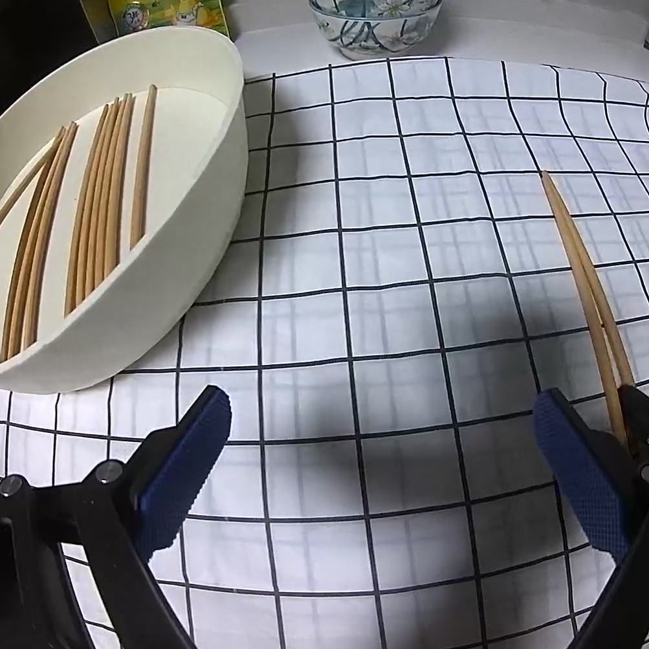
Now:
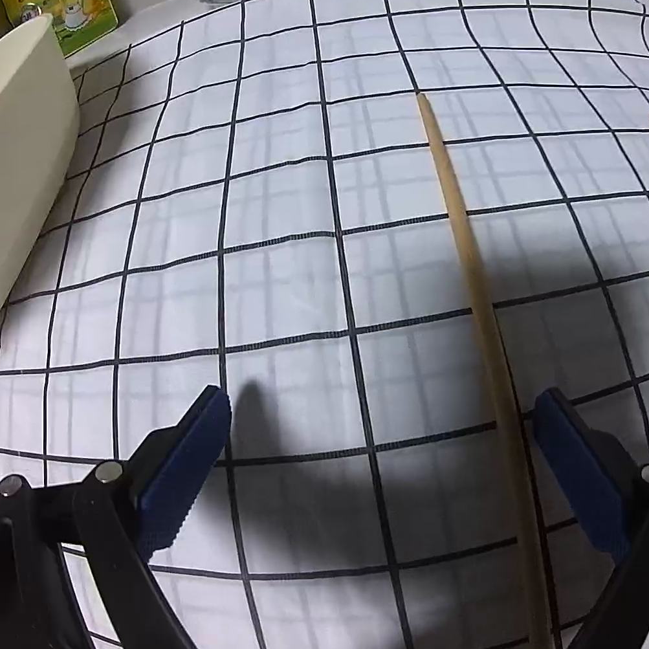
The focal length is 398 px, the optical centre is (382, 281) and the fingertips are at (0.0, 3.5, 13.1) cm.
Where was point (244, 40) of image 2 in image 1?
[395, 98]
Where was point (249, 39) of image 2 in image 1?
[399, 99]
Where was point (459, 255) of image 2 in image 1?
[579, 295]
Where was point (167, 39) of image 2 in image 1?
[316, 78]
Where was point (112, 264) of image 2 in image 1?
[325, 281]
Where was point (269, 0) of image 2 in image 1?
[412, 65]
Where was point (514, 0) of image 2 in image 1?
[594, 96]
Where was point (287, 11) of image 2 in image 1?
[429, 79]
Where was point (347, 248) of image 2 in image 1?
[515, 285]
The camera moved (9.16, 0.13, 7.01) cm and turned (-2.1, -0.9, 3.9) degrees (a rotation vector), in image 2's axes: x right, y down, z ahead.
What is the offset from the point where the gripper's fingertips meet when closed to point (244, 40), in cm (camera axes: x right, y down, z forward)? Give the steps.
Same point in image 1: (395, 98)
Lens distortion: too large to triangulate
Depth ≈ 20.7 cm
Right of the camera ≈ -8.8 cm
Down from the camera ≈ -15.3 cm
From the fingertips = (right, down, depth) - fingertips = (-8.8, -15.3, 20.7) - (0.0, 3.5, 13.1) = (-8.8, -18.8, 7.6) cm
Would closing now pinch that exact spot? no
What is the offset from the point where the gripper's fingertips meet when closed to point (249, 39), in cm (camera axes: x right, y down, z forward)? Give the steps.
Same point in image 1: (399, 99)
Lens distortion: too large to triangulate
Depth ≈ 20.7 cm
Right of the camera ≈ -8.4 cm
Down from the camera ≈ -15.3 cm
From the fingertips = (right, down, depth) - fingertips = (-8.4, -15.3, 20.7) - (0.0, 3.5, 13.1) = (-8.4, -18.8, 7.6) cm
Would closing now pinch that exact spot? no
